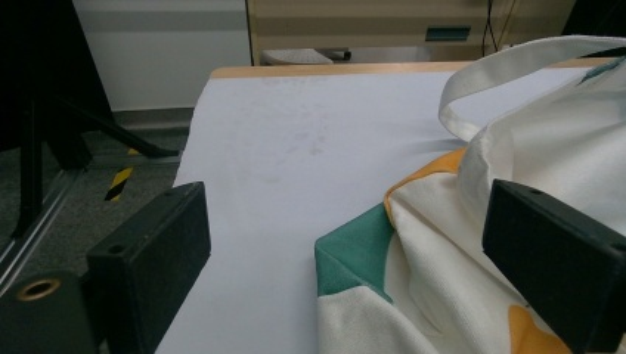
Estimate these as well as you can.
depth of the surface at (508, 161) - 20.0 centimetres
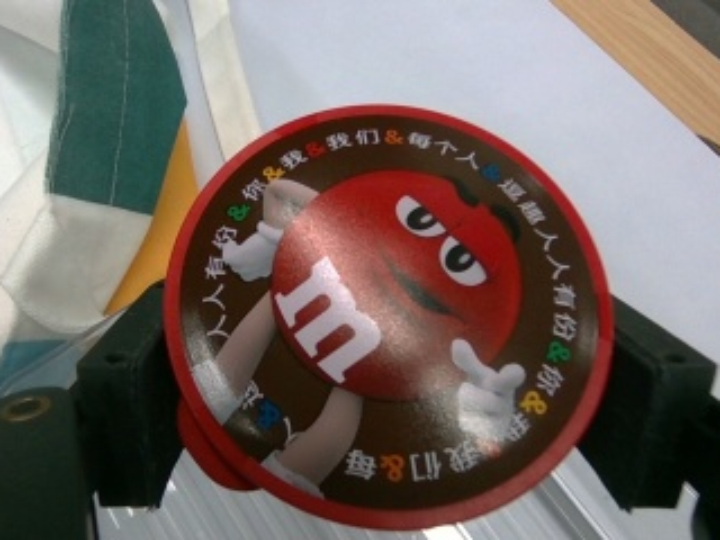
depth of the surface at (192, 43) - 27.8 centimetres
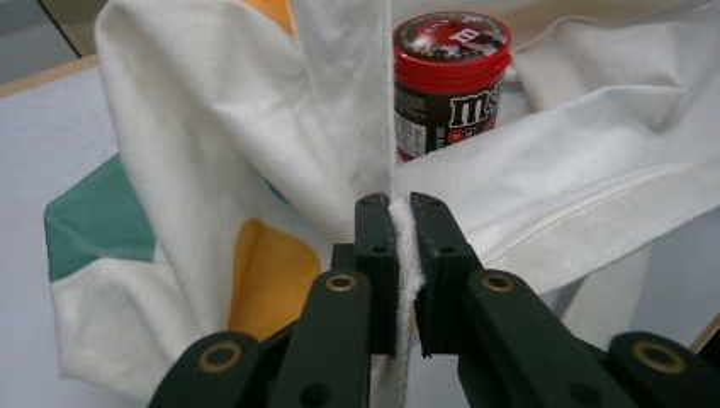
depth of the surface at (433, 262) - 7.8 centimetres
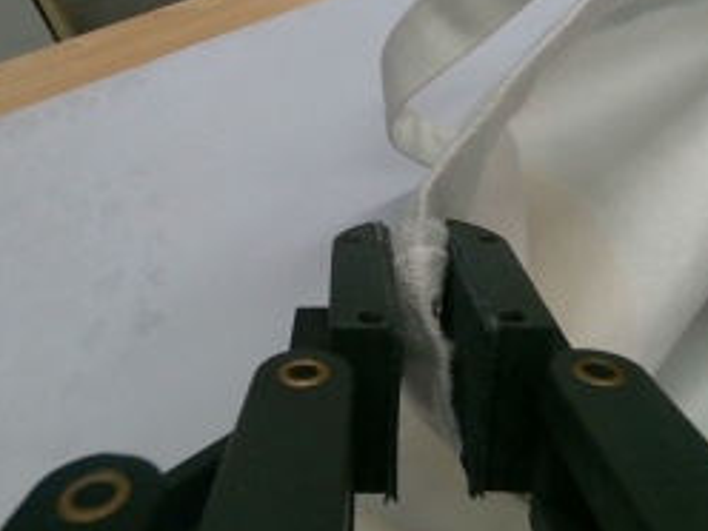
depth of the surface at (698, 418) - 20.4 centimetres
